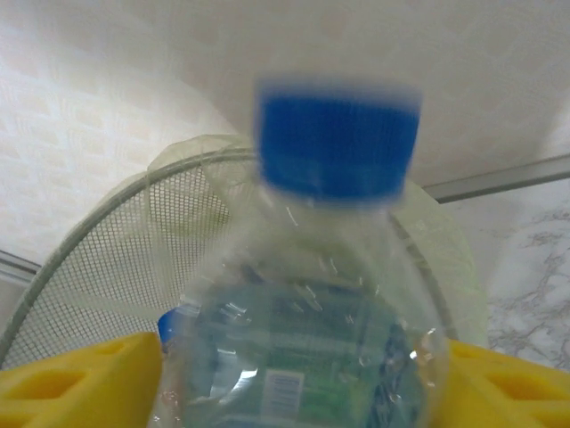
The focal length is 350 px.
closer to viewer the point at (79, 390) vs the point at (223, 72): the point at (79, 390)
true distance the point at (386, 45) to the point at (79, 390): 31.4 cm
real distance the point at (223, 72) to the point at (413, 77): 17.4 cm
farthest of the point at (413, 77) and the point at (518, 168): the point at (518, 168)
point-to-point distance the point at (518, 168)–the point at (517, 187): 3.0 cm
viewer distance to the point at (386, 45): 29.3 cm
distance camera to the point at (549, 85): 33.4 cm
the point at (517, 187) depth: 42.5 cm
